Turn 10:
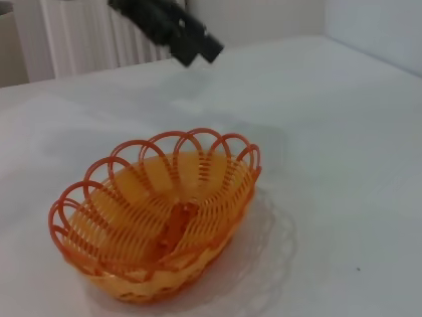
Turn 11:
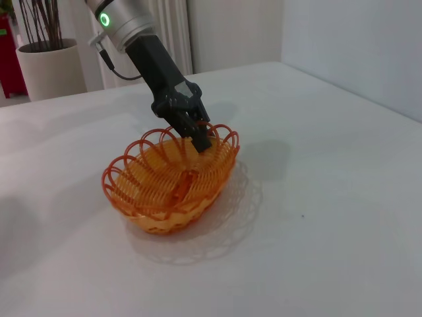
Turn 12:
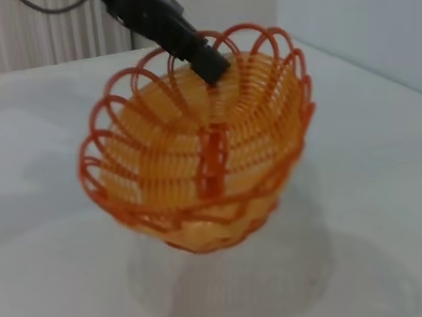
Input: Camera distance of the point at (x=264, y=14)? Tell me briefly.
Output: About 1300 mm.
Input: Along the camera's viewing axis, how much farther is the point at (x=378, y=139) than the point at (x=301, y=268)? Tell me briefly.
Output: About 160 mm further away.
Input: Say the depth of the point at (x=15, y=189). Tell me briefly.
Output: The camera is 497 mm from the point at (x=15, y=189).
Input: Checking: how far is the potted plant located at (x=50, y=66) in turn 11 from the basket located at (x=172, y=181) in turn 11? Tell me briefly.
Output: About 1630 mm.
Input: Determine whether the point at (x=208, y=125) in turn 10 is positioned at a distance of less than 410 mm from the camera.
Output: No
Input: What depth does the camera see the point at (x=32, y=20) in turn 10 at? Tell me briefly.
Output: It's about 1951 mm away.
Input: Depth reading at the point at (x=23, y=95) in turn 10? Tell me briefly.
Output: Its depth is about 717 mm.
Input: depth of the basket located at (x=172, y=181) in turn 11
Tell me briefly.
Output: It's about 425 mm away.
